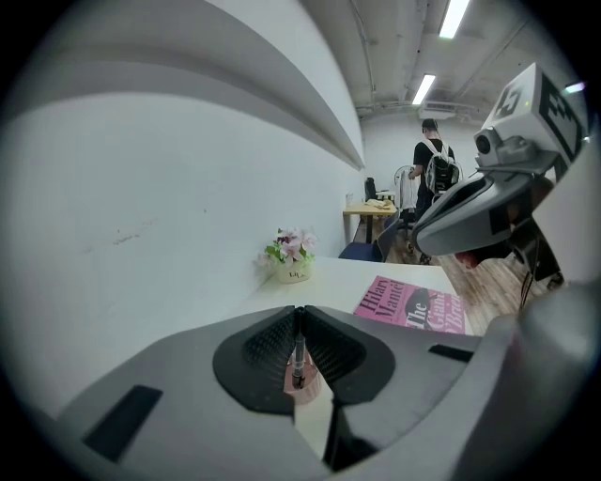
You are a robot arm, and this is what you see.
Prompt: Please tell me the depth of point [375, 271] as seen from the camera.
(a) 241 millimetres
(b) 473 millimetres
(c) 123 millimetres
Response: (b) 473 millimetres

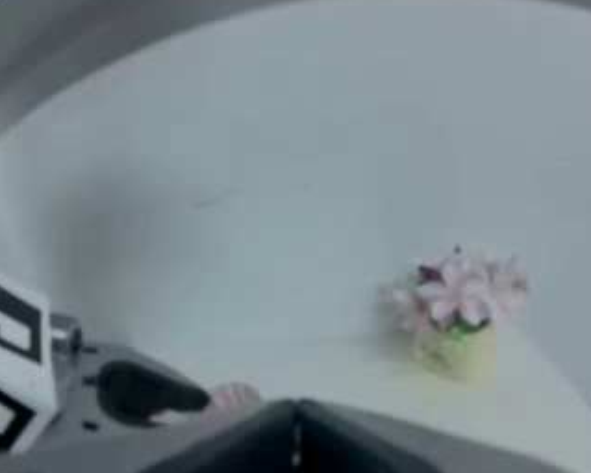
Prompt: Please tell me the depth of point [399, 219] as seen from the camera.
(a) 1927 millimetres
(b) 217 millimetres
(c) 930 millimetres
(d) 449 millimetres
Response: (d) 449 millimetres

